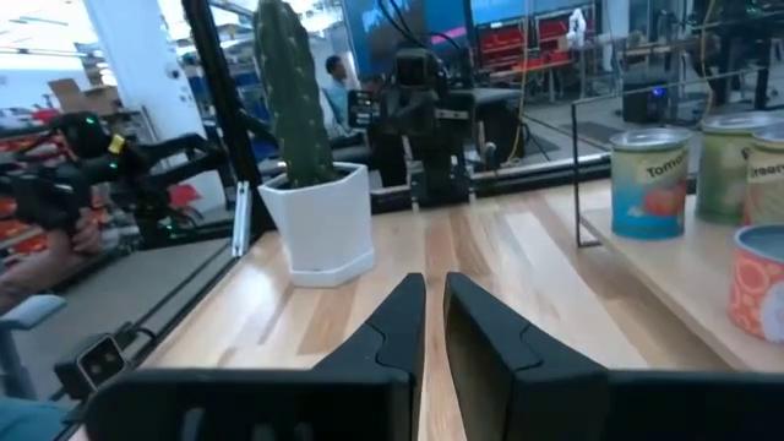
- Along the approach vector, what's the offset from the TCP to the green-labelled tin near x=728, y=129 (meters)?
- 0.285 meters.
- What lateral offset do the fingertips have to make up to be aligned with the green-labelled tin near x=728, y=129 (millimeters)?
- Right: 303 millimeters.
